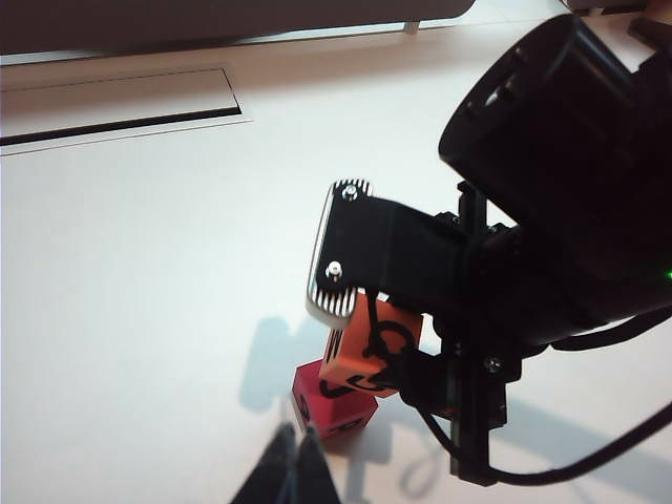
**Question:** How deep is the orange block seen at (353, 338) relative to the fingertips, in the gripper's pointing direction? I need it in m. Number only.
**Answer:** 0.172

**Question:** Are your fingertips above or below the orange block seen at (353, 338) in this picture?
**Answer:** below

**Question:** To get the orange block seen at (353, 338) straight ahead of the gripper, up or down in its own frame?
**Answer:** down

